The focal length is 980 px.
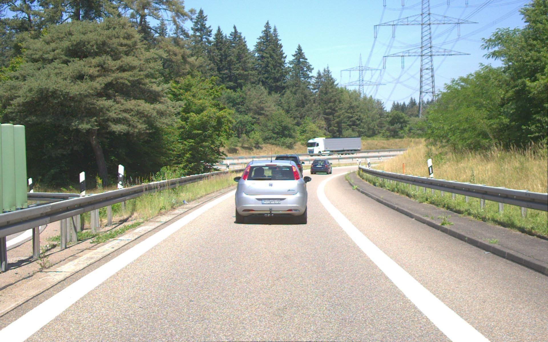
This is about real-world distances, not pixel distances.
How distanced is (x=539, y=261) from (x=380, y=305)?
13.7ft

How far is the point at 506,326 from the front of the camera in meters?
8.85

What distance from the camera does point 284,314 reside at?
9.49 m

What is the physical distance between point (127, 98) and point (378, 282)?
38.0 meters

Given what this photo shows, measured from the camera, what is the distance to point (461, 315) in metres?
9.52

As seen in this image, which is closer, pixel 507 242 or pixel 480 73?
pixel 507 242

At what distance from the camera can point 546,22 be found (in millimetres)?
44500

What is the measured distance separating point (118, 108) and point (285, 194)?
28.3 m

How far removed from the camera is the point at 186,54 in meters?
63.2

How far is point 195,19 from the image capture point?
64680mm

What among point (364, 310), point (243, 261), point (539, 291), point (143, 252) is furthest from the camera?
point (143, 252)

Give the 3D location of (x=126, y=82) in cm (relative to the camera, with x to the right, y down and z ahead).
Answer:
(-742, -432, 4998)

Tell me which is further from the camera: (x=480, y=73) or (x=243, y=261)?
(x=480, y=73)

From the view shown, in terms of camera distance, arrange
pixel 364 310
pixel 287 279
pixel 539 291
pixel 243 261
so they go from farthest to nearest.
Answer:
1. pixel 243 261
2. pixel 287 279
3. pixel 539 291
4. pixel 364 310

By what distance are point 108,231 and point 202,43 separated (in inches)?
1767

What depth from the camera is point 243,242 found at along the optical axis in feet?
57.8

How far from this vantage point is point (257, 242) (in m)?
17.6

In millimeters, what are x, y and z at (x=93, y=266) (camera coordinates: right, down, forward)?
(-2441, 1348, 13383)

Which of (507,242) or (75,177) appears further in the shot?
(75,177)

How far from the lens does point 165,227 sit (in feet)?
67.7

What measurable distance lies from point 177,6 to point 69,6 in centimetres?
1198

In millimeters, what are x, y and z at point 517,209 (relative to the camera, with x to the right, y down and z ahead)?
(5498, 926, 21968)

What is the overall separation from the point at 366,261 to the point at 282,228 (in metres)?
6.49
